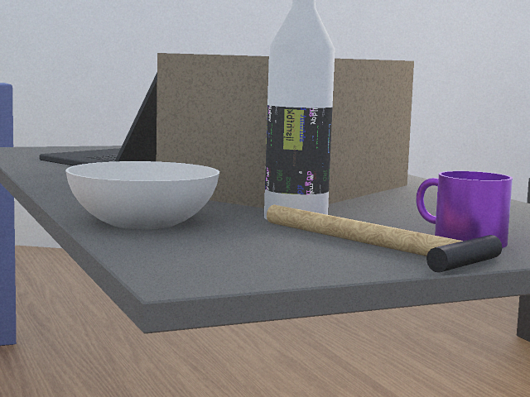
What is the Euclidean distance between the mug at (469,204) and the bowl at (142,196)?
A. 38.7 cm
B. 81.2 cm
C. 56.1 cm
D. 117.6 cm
A
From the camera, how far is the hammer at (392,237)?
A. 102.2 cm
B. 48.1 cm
A
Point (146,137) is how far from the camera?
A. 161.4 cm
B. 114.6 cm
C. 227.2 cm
A
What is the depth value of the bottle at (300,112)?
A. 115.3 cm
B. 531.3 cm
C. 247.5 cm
A
